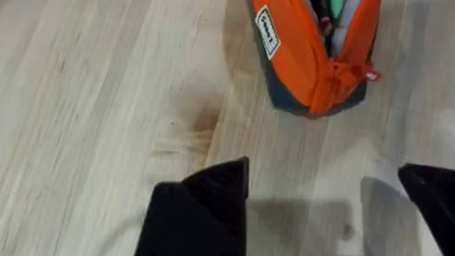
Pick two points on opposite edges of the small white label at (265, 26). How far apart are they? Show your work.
Real size ~ 3.4 cm
Edge pixels: (260, 10), (275, 52)
Apparent size = sqrt((275 - 260)**2 + (52 - 10)**2) = 45 px
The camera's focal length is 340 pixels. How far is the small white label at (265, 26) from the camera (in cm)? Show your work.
Depth = focal length * real size / apparent size = 340 * 3.4 / 45 = 25.7 cm
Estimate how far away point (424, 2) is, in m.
0.317
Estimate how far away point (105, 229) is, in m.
0.268
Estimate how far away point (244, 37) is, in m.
0.308
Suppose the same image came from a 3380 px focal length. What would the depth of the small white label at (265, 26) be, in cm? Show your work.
Depth = focal length * real size / apparent size = 3380 * 3.4 / 45 = 255.4 cm
